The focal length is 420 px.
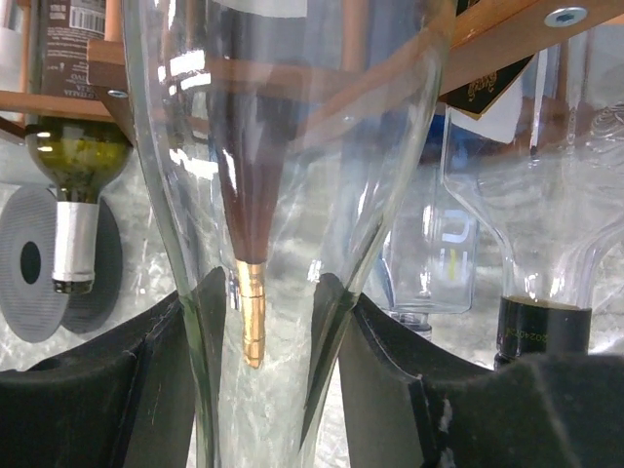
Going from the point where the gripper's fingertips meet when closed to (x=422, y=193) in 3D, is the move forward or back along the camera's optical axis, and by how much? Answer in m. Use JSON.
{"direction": "forward", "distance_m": 0.154}

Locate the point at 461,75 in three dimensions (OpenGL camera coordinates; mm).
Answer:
(44, 47, -126)

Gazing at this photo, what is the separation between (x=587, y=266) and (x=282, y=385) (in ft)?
0.371

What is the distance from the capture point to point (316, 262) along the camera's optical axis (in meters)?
0.100

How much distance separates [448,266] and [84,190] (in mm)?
265

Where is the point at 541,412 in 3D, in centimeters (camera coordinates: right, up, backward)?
(1.7, -1.3, -3.2)

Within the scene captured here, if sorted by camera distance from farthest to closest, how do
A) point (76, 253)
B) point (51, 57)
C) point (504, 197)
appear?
point (76, 253)
point (51, 57)
point (504, 197)

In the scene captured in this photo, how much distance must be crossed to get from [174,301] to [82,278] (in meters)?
0.234

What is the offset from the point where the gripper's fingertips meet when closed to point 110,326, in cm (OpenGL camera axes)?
(-24.4, -10.0, -37.9)

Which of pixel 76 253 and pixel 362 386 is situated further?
pixel 76 253

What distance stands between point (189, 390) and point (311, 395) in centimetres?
3.3

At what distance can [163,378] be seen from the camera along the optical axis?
8.8 centimetres

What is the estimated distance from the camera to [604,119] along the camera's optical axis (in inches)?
5.27

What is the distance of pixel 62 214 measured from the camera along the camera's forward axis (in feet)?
0.984

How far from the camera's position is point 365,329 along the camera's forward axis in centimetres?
9.5

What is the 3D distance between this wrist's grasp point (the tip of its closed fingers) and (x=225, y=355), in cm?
4.4

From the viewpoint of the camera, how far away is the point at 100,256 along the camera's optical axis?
1.662 feet

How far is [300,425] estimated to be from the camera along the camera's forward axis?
11.9 cm

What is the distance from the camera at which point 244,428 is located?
0.118 metres

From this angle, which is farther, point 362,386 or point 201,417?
point 201,417

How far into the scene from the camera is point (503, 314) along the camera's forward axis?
164mm

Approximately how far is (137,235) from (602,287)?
45.7 cm

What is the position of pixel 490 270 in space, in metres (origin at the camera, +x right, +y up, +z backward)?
(0.126, -0.026, -0.306)

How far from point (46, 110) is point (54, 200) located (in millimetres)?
272

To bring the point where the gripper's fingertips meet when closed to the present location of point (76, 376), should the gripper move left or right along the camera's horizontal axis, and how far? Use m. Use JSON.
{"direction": "left", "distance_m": 0.018}

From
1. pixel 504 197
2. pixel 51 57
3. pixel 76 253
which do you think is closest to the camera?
pixel 504 197

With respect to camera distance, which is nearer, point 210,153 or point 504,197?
point 210,153
